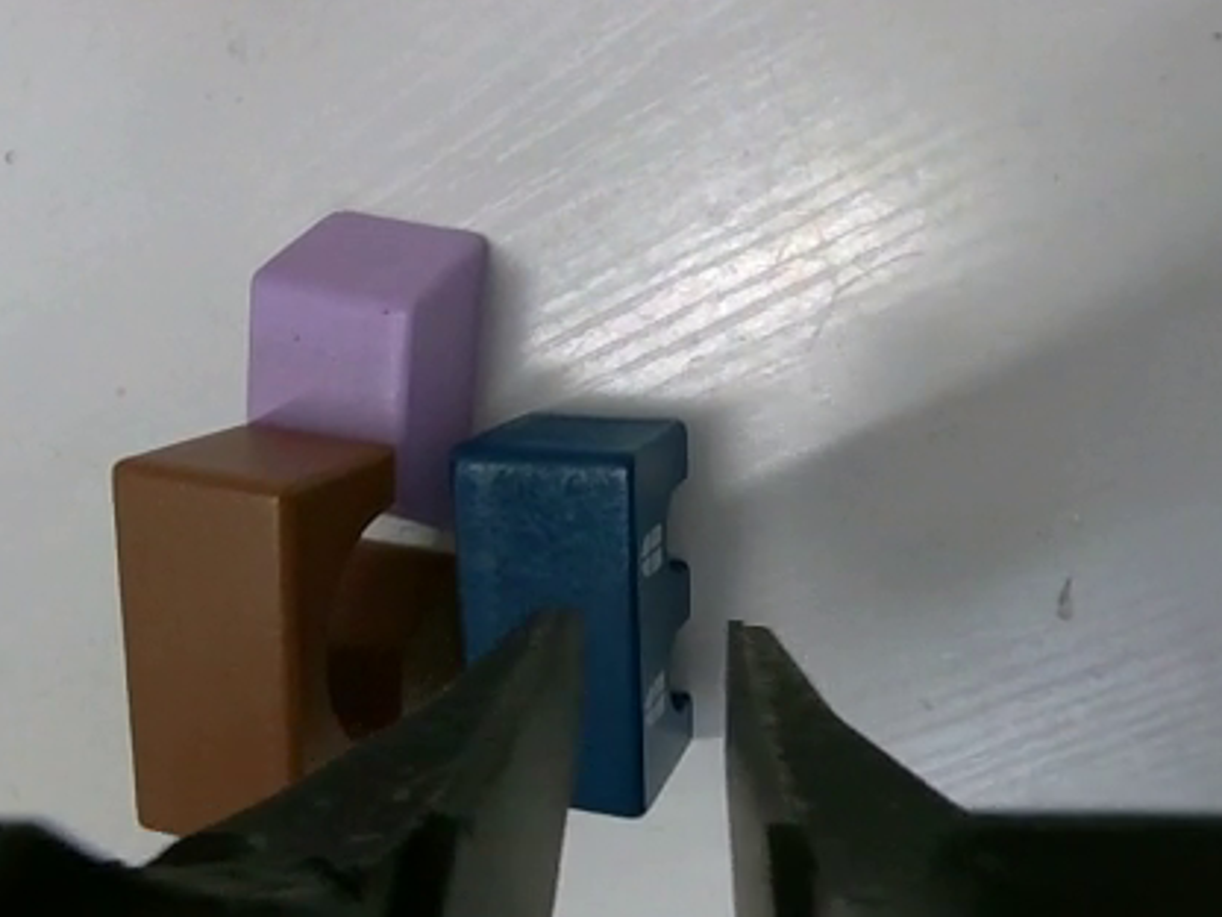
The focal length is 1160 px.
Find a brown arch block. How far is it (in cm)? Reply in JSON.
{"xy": [236, 630], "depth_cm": 16.4}
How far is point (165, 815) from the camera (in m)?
0.18
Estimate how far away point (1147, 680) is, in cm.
18.4
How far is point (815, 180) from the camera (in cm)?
17.9
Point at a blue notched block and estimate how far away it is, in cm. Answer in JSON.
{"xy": [583, 568], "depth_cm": 17.6}
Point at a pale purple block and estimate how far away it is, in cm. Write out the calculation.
Location: (368, 339)
Opposite edges: (250, 345), (476, 382)
Apparent span = √((476 − 250)² + (382 − 345)²) = 229 px
Actual span ≈ 3.7 cm
Depth = focal length × actual span / apparent span = 1160 × 3.7 / 229 = 18.7 cm
